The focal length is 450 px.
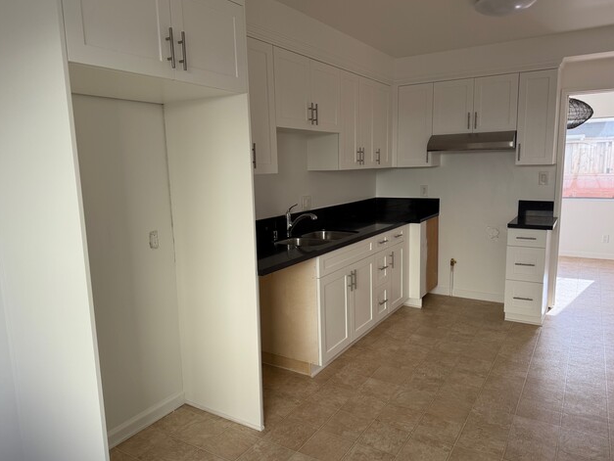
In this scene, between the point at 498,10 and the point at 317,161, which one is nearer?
the point at 498,10

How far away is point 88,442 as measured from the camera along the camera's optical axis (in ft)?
5.57

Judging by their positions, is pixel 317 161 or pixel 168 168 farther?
pixel 317 161

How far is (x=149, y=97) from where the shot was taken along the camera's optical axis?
7.43 ft

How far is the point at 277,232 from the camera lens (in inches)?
137

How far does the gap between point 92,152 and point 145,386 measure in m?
1.30

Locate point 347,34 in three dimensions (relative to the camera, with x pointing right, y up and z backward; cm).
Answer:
(33, 158, -363)

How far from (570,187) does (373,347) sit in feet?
16.8

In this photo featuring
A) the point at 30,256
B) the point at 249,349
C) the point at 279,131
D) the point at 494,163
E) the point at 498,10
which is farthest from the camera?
the point at 494,163

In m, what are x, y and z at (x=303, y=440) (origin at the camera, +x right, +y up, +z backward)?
(-0.02, -1.12, -2.38)

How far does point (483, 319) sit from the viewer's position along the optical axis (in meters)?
4.10

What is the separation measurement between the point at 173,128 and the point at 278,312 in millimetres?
1419

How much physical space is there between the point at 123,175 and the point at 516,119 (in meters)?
3.40

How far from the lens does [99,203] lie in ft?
7.21

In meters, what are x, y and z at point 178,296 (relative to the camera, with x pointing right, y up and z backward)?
(-0.76, -0.39, -2.66)

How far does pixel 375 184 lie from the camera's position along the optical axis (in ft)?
16.6

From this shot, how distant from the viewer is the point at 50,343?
5.84 feet

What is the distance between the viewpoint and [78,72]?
1.63 meters

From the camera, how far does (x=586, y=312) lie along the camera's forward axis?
4250 millimetres

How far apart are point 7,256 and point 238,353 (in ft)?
3.90

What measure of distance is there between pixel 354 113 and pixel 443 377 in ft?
7.25

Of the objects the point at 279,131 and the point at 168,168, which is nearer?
the point at 168,168

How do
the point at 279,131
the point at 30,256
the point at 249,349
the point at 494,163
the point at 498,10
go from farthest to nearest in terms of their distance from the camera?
the point at 494,163 → the point at 279,131 → the point at 498,10 → the point at 249,349 → the point at 30,256
